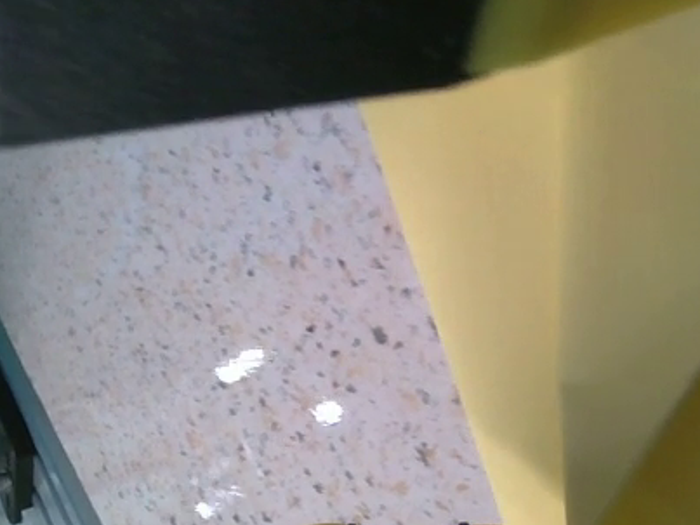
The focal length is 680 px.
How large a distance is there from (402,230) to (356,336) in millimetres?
26

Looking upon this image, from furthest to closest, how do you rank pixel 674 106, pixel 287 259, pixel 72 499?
pixel 72 499
pixel 287 259
pixel 674 106

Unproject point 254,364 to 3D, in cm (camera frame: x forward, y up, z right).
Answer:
(17.3, -2.6, -2.4)

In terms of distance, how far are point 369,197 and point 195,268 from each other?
0.08 meters

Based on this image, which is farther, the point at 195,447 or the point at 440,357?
the point at 195,447

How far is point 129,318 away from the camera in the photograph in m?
0.23

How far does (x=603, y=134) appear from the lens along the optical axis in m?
0.09

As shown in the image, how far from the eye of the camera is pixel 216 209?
17.8cm

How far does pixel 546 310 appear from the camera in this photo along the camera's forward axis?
0.338 ft

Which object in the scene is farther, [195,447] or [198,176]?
[195,447]

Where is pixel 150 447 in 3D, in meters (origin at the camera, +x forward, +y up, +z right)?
(0.236, -0.064, -0.069)

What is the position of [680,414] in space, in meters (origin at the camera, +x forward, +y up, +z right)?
(0.086, -0.020, 0.044)

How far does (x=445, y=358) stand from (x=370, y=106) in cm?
4.8

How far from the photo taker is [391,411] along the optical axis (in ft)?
0.44

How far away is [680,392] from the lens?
8.6 centimetres

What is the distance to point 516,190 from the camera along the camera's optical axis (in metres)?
0.10

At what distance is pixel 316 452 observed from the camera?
0.16 metres

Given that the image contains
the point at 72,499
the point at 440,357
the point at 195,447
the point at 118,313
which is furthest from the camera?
the point at 72,499

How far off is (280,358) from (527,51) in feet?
0.42

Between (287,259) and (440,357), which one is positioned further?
(287,259)

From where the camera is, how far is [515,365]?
10.8 cm

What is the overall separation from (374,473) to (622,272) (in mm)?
72

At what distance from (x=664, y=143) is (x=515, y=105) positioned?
25 millimetres
